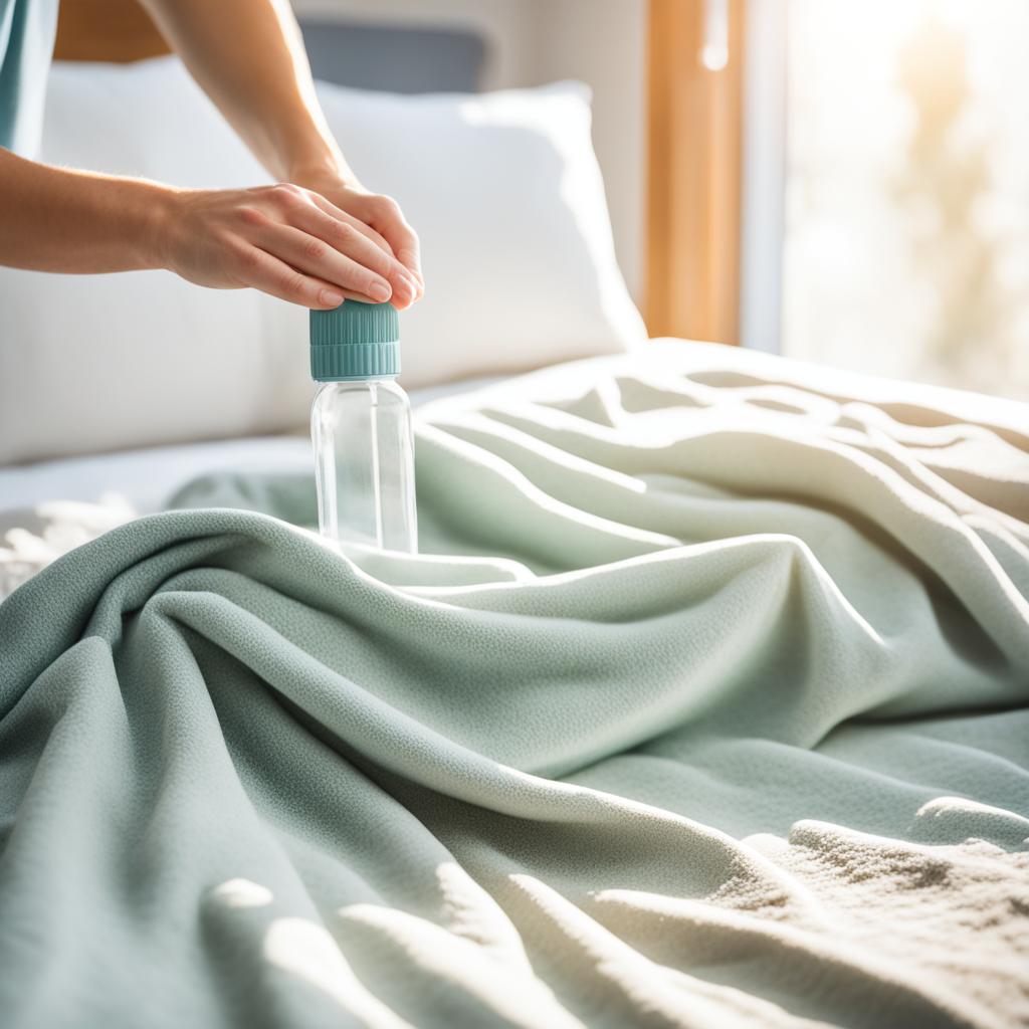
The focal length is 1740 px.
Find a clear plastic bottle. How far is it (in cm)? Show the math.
Location: (362, 428)
Endpoints: (350, 300), (375, 546)
Apparent size = sqrt((375 - 350)^2 + (546 - 300)^2) = 247 px
Actual size: about 17.2 cm
Depth = focal length * actual size / apparent size = 1740 * 17.2 / 247 = 121.2 cm
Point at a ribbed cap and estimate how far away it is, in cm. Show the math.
Location: (355, 342)
Endpoints: (311, 352), (399, 332)
Apparent size = sqrt((399 - 311)^2 + (352 - 332)^2) = 90 px
Actual size: about 5.3 cm
Depth = focal length * actual size / apparent size = 1740 * 5.3 / 90 = 102.5 cm
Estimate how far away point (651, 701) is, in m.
0.956
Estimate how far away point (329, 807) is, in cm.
89.0
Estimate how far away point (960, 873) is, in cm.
84.1
